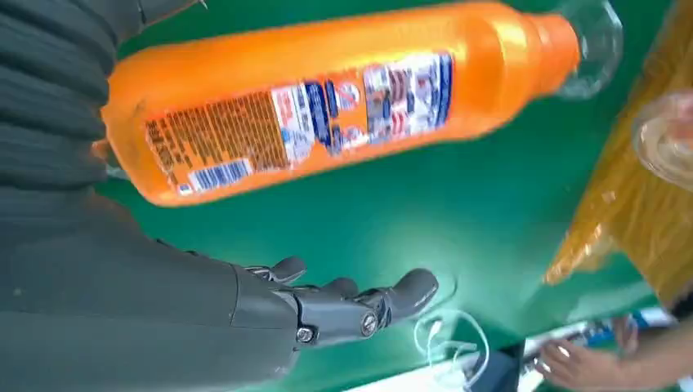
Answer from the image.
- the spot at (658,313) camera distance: 703 millimeters
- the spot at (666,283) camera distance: 340 millimeters
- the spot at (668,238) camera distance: 329 millimeters
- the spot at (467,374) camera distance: 665 millimeters
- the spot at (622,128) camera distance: 322 millimeters
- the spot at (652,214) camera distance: 339 millimeters
